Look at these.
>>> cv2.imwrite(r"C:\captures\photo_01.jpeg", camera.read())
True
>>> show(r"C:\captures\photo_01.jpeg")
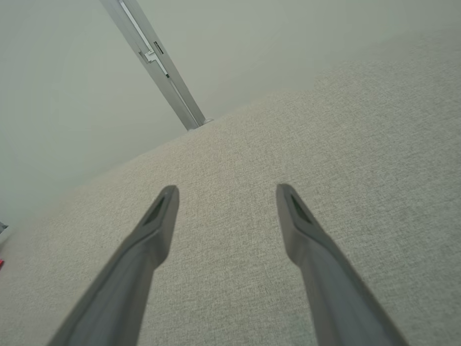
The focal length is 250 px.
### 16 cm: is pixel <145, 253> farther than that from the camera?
No.

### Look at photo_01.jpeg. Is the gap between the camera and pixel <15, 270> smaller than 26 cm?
No.

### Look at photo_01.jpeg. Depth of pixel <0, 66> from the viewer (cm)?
64.0

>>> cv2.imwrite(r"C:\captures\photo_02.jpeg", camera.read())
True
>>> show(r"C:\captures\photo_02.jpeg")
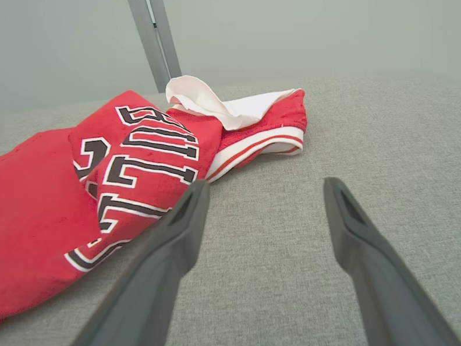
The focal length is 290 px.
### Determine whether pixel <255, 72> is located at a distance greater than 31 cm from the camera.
Yes.

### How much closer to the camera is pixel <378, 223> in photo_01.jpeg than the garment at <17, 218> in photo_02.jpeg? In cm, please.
5.1

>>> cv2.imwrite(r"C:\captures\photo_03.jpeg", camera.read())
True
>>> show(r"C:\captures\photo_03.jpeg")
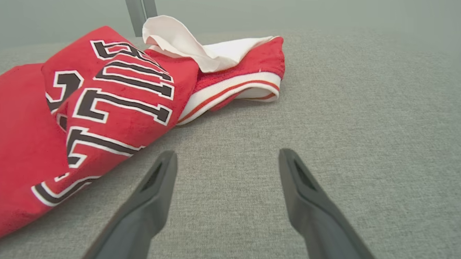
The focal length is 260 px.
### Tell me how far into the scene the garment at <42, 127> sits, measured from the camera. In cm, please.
20.0

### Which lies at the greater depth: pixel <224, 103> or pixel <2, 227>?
pixel <224, 103>

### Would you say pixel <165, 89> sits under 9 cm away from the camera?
No.

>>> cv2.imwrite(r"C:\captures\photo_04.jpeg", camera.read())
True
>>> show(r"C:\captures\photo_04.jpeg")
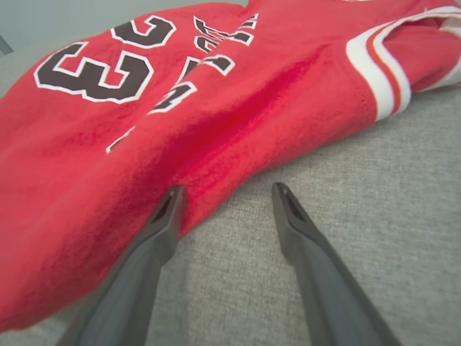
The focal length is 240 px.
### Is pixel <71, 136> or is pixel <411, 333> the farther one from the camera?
pixel <71, 136>

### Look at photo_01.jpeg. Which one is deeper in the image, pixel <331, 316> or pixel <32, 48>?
pixel <32, 48>

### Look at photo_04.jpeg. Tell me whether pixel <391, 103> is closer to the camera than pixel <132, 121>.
Yes.

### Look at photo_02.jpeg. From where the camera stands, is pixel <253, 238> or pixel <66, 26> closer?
pixel <253, 238>

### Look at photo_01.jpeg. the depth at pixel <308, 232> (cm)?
8.1

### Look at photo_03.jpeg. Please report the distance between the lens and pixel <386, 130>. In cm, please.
21.9

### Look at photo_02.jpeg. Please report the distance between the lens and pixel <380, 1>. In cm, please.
62.7

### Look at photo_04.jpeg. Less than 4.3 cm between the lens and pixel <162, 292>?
No.

